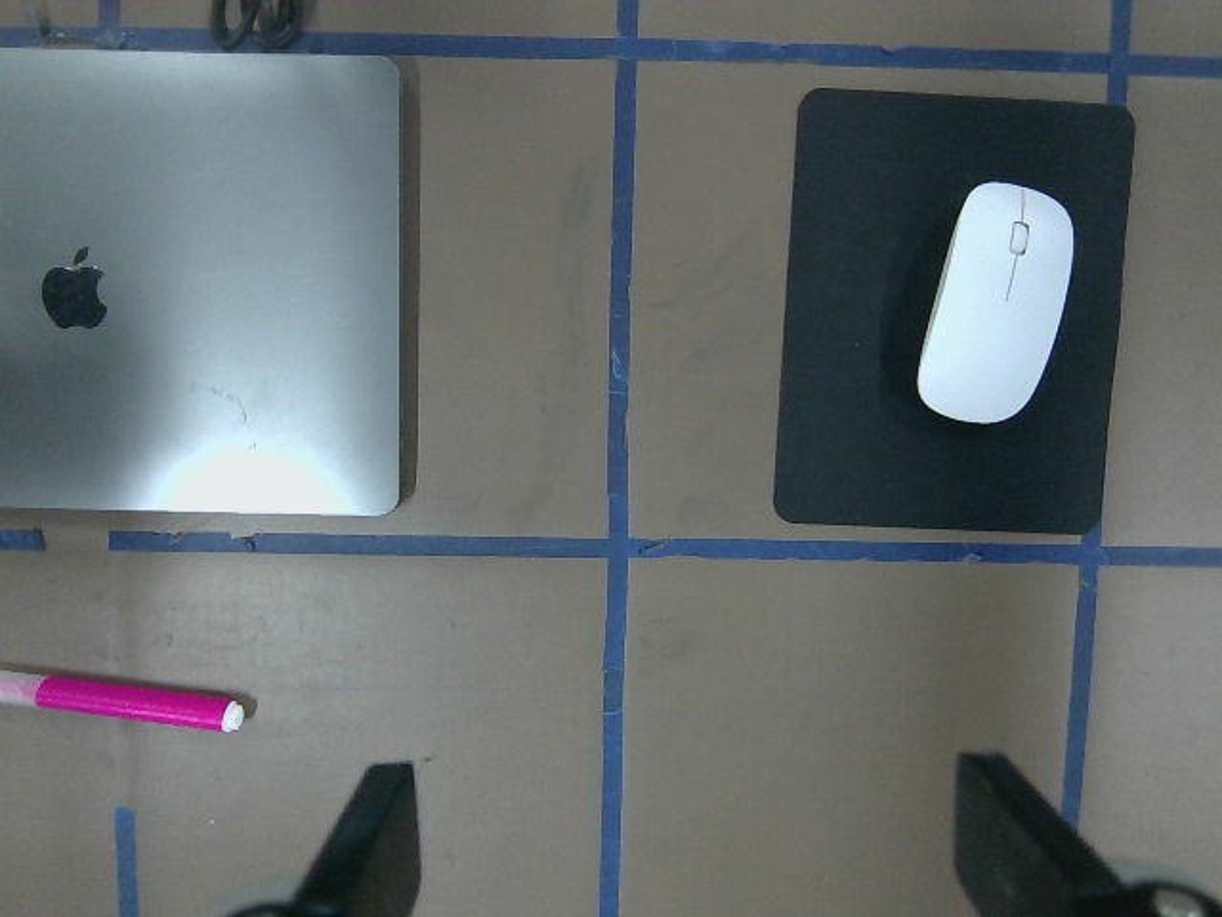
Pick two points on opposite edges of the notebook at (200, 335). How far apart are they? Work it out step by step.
True span ≈ 21.4 cm
Opposite edges: (200, 54), (200, 511)
Span in the image = 511 − 54 = 457 px
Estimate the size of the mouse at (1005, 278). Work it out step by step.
True span ≈ 11.2 cm
Opposite edges: (967, 421), (1030, 188)
Span in the image = √((1030 − 967)² + (421 − 188)²) = 241 px
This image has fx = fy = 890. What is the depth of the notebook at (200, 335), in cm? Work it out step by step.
Depth = focal length × true span ÷ span in the image = 890 × 21.4 ÷ 457 = 41.7 cm
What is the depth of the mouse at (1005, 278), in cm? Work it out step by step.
Depth = focal length × true span ÷ span in the image = 890 × 11.2 ÷ 241 = 41.4 cm
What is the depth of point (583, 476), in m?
0.44
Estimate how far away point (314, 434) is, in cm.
42.8
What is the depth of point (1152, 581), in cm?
45.0
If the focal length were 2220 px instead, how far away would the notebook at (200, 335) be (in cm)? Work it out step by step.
Depth = focal length × true span ÷ span in the image = 2220 × 21.4 ÷ 457 = 104.0 cm
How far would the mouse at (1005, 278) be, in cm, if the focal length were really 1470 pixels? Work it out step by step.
Depth = focal length × true span ÷ span in the image = 1470 × 11.2 ÷ 241 = 68.3 cm
